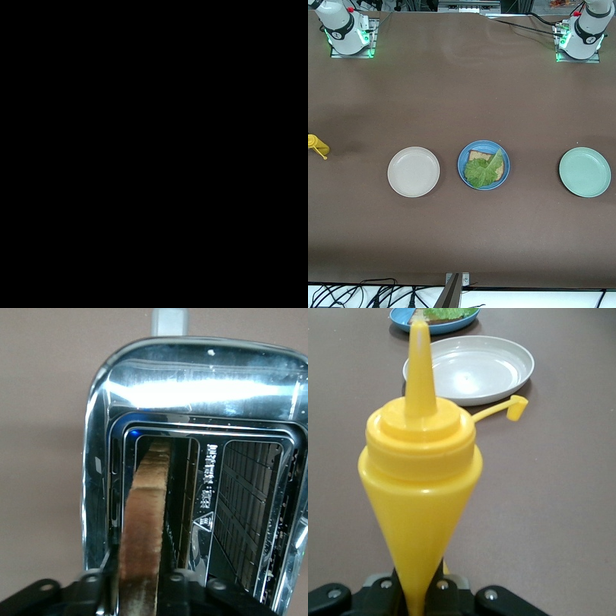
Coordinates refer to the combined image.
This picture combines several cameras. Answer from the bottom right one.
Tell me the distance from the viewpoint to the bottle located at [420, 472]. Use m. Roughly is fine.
Maybe 0.09 m.
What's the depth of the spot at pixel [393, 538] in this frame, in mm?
That's 103 mm.
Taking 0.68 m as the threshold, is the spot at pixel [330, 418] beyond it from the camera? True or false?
False
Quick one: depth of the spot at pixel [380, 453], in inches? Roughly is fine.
Approximately 3 in.
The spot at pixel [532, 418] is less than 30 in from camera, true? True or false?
True
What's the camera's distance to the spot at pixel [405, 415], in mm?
Looks like 92 mm.
